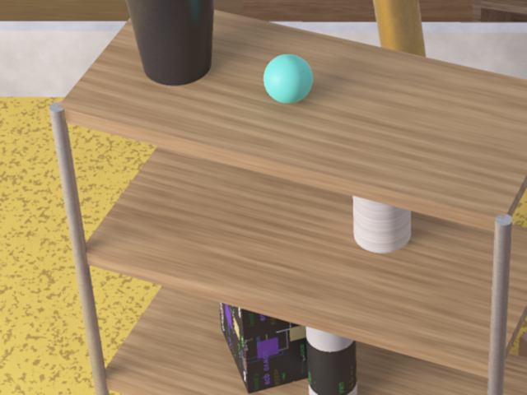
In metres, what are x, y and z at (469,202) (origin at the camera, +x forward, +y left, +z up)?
(1.416, -0.157, -0.004)

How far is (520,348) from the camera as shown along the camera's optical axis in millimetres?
1948

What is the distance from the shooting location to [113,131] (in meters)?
1.52

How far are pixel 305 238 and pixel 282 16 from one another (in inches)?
81.77

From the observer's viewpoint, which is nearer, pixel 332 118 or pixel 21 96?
pixel 332 118

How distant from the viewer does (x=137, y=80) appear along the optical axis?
1551 mm

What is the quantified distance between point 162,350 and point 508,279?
17.44 inches

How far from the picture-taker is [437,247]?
63.66 inches

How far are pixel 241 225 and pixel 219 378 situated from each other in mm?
168

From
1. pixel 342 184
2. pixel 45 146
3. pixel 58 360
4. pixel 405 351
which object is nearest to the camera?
pixel 342 184

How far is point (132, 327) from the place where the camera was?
2.04 m

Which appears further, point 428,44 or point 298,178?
point 428,44

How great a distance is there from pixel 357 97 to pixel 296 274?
6.92 inches

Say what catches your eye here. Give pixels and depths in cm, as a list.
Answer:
- ball (288, 78): 149.0 cm

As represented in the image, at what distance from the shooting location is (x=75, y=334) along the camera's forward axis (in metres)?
2.04

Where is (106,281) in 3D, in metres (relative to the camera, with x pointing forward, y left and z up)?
(2.097, 0.177, -0.094)

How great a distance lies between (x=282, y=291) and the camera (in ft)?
5.20

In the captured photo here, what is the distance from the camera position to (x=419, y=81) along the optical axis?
1531 millimetres
